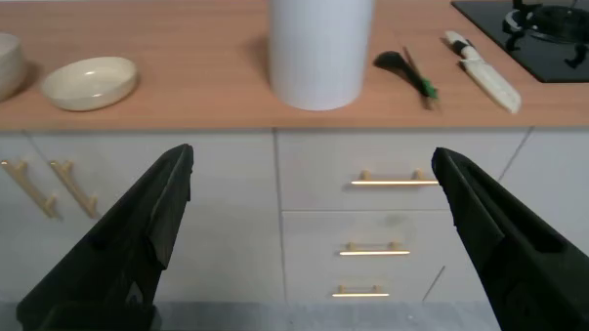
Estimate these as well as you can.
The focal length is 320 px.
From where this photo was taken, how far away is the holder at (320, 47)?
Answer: 352 mm
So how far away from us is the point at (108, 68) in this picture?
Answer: 471 mm
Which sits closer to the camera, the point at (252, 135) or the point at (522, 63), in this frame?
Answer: the point at (252, 135)
